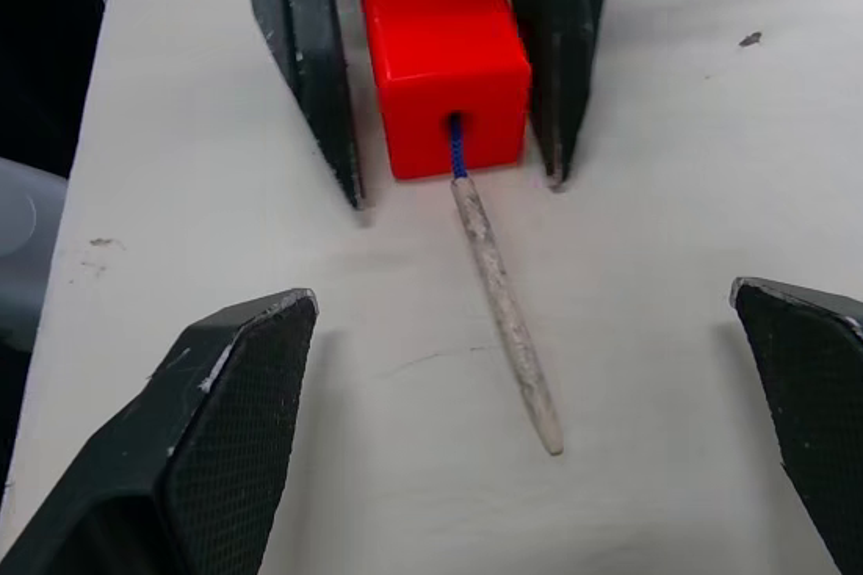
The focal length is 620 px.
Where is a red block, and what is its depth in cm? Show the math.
Position in the image: (447, 52)
Edge pixels: (377, 84), (527, 60)
Apparent size = sqrt((527 - 377)^2 + (84 - 60)^2) = 152 px
Physical size: about 2.8 cm
Distance = focal length * physical size / apparent size = 620 * 2.8 / 152 = 11.4 cm
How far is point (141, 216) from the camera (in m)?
0.128
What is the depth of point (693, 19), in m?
0.158
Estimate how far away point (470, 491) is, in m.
0.101
